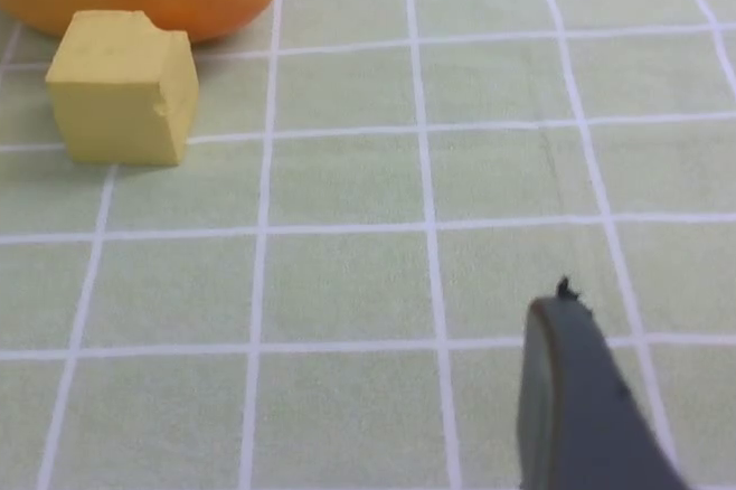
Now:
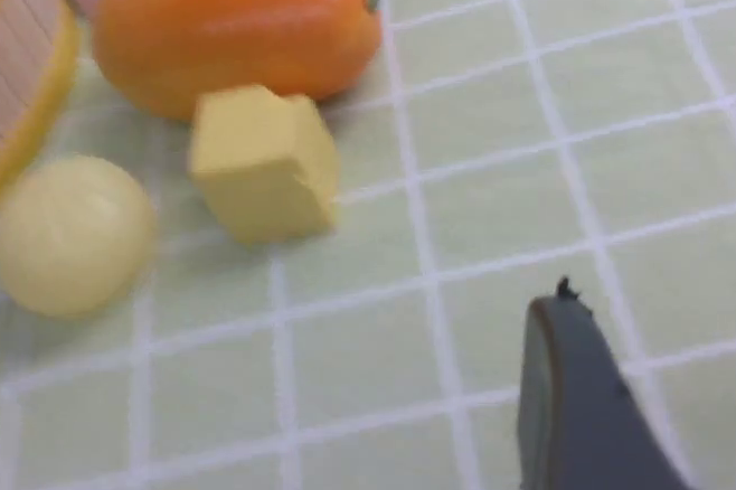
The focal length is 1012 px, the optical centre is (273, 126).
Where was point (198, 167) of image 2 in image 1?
[55, 76]
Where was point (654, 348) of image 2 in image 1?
[468, 336]
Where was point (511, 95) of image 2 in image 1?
[383, 74]
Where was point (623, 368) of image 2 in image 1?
[434, 350]
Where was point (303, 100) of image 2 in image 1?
[181, 34]
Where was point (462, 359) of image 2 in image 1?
[277, 316]
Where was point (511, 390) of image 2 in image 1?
[319, 354]
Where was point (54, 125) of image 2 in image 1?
out of view
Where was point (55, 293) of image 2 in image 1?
out of view
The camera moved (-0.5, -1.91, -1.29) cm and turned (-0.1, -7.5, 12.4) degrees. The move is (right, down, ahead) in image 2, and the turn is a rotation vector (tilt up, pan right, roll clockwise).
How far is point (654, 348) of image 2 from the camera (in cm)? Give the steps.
In image 1: (468, 336)
Lens distortion: small
Without the rotation = (468, 336) rotated by (0.1, 7.5, -12.4) degrees = (651, 279)
Disparity in y = 279 - 348 = -69 px
Pixels from centre = 279 - 126 = 153 px
Depth = (focal length · move down - pixels from centre · move ahead) / disparity = (1012 · (-1.91) - 153 · (-1.29)) / (-69) = (-1932.92 - (-197.37)) / (-69) = -1735.55 / (-69) = 25.2 cm
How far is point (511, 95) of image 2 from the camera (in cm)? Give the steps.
In image 1: (383, 74)
Lens distortion: small
Without the rotation = (383, 74) rotated by (0.1, 7.5, -12.4) degrees = (504, 34)
Disparity in y = 34 - 95 = -61 px
Pixels from centre = 34 - 126 = -92 px
Depth = (focal length · move down - pixels from centre · move ahead) / disparity = (1012 · (-1.91) - (-92) · (-1.29)) / (-61) = (-1932.92 - 118.68) / (-61) = -2051.6 / (-61) = 33.6 cm
